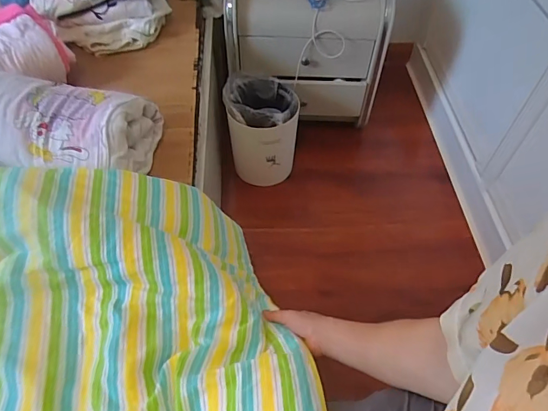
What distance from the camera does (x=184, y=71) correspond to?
1.074 m

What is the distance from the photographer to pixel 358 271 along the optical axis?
1134mm

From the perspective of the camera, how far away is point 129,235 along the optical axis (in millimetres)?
624

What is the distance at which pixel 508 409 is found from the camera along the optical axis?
0.240 m

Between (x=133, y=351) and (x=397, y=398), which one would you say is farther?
(x=133, y=351)

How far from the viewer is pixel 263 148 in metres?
1.202

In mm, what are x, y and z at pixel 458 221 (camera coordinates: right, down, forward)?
(588, 52, 1286)

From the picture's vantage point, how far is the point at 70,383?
1.752 ft

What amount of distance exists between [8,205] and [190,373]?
36.9 cm

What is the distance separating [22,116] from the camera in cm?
74.8

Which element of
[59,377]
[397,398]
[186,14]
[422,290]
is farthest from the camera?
[186,14]

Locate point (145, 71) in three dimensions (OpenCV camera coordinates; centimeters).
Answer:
(-32.7, -34.2, 107.2)

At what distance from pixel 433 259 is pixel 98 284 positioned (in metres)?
0.919

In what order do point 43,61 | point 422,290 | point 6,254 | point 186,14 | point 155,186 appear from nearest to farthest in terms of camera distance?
point 6,254 → point 155,186 → point 43,61 → point 422,290 → point 186,14

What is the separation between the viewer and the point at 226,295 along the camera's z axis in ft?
2.025

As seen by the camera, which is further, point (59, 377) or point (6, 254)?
point (6, 254)

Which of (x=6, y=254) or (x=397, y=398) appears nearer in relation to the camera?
(x=397, y=398)

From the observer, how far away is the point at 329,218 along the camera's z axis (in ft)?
4.162

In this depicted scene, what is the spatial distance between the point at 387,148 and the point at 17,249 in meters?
1.171

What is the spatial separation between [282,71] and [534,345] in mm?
1191

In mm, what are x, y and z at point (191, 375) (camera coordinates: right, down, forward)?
(-106, 220, 520)

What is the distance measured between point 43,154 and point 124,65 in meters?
0.429

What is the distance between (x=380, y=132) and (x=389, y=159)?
0.348 ft
